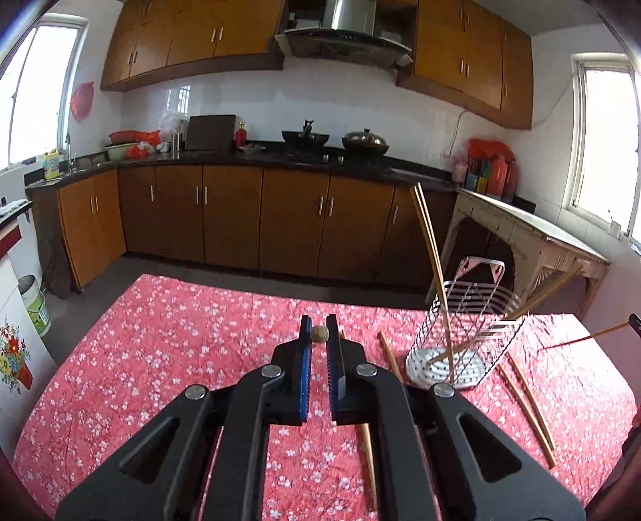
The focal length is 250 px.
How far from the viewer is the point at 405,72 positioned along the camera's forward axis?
1.256m

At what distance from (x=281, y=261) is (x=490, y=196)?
159.2 cm

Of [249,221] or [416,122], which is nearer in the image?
[249,221]

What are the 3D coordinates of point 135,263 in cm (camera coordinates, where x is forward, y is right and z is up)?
(143.1, -133.6, -2.6)

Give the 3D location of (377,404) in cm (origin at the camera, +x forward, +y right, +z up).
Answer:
(6.2, 1.7, -4.2)

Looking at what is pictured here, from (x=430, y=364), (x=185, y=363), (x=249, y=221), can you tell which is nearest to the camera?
(x=185, y=363)

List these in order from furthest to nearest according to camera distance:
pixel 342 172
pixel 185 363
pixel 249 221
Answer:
pixel 249 221, pixel 342 172, pixel 185 363

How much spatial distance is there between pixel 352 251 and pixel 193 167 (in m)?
1.083

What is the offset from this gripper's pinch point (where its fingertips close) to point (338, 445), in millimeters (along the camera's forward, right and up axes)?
(70, 19, -154)

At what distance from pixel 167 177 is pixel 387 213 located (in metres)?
1.359

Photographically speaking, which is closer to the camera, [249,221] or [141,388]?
[141,388]

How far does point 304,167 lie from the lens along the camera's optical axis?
1258 mm

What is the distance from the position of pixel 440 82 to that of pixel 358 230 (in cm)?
114.9

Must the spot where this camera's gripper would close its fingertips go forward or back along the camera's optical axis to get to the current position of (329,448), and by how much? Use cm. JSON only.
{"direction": "forward", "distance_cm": 6.6}

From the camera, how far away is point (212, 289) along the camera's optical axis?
407 millimetres

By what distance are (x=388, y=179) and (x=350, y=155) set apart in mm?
351

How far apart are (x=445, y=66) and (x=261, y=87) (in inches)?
52.16

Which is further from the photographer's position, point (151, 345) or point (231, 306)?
point (231, 306)

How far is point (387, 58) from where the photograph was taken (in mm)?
1187

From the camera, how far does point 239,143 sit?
1604 mm

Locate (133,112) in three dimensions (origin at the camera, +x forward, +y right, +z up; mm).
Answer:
(1480, -1723, 1368)

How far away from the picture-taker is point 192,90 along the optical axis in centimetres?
146.6

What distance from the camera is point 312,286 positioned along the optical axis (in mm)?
1570

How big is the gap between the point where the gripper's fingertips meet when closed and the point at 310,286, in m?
1.434

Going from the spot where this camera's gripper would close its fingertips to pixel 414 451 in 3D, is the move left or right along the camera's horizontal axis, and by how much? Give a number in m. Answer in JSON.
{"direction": "right", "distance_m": 0.023}

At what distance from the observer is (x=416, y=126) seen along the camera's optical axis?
1605mm

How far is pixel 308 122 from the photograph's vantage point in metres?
1.343
